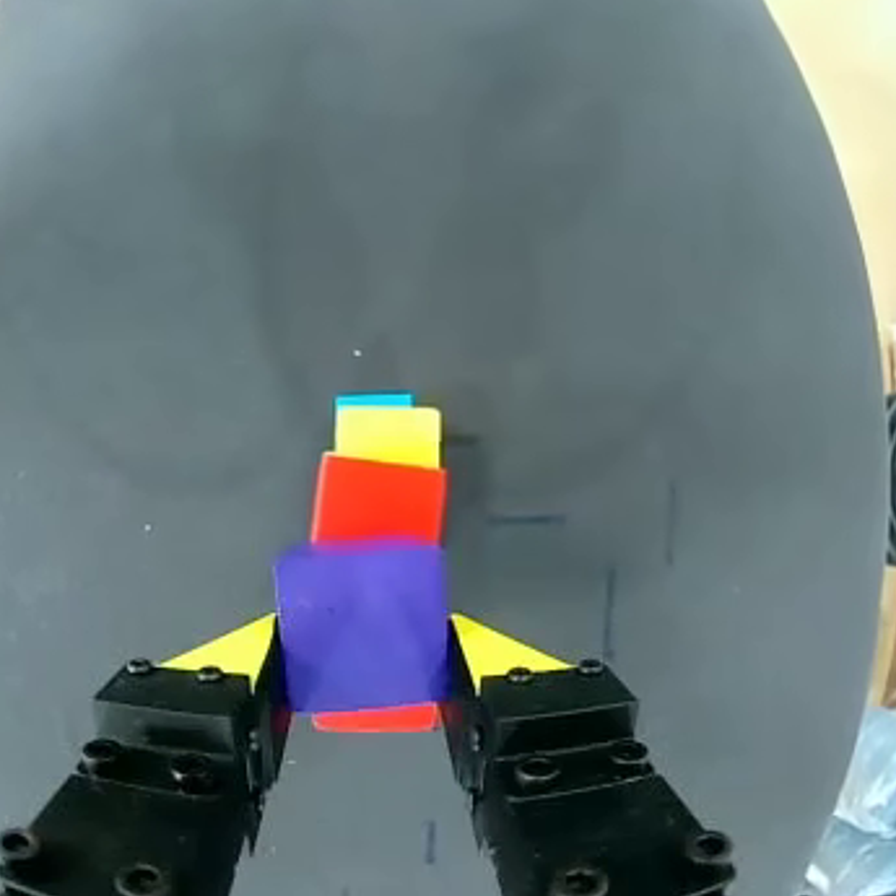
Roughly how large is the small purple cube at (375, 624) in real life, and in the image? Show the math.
Actual span ≈ 3.3 cm
Edges: (280, 631), (449, 619)
Apparent span = √((449 − 280)² + (631 − 619)²) = 169 px
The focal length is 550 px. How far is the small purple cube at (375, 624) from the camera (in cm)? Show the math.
Depth = focal length × actual span ÷ apparent span = 550 × 3.3 ÷ 169 = 10.7 cm
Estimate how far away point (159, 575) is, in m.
0.241
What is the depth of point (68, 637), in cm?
23.7
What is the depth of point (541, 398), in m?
0.249
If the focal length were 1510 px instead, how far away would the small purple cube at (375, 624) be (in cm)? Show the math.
Depth = focal length × actual span ÷ apparent span = 1510 × 3.3 ÷ 169 = 29.5 cm
